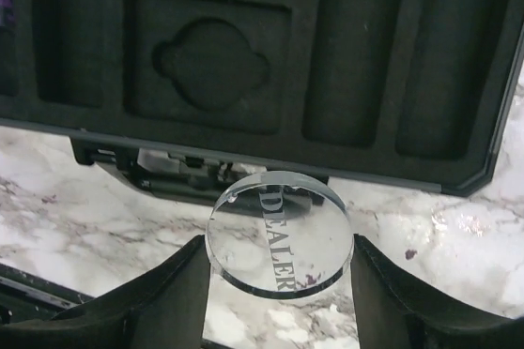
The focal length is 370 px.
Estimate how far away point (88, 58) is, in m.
0.22
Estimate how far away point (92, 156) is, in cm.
22.5
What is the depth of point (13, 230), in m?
0.31
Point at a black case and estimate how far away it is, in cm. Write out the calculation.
Position in the image: (369, 75)
Opposite edges: (9, 83), (515, 83)
Apparent span = 515 - 9 = 506 px
Physical span ≈ 29.6 cm
Distance from the camera = focal length × physical span / apparent span = 370 × 29.6 / 506 = 21.6 cm
